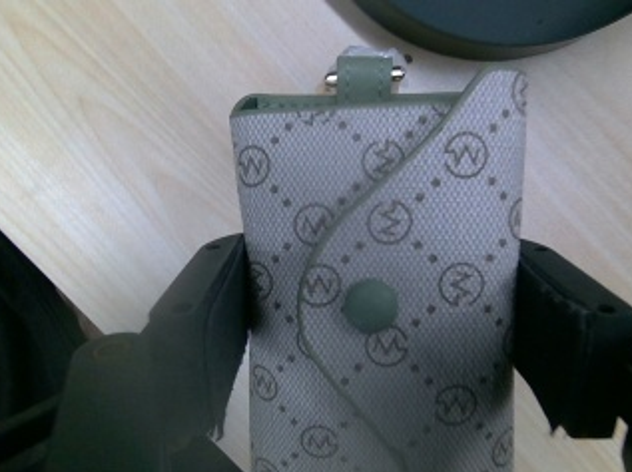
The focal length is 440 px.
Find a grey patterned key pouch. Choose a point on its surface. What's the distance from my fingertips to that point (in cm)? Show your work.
Where the fingertips would meet: at (366, 263), depth ≈ 11.2 cm
Grey patterned key pouch: at (377, 172), depth ≈ 8.1 cm
Forward = object depth − fingertip depth = 8.1 − 11.2 = -3.1 cm
Right of the fingertips ≈ 0.0 cm
Down from the fingertips ≈ -1.9 cm
Total distance = √(forward² + right² + down²) = √((-3.1)² + 0.0² + (-1.9)²) = 3.6 cm
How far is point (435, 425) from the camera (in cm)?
8.5
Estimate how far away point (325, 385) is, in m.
0.09
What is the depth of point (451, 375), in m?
0.08
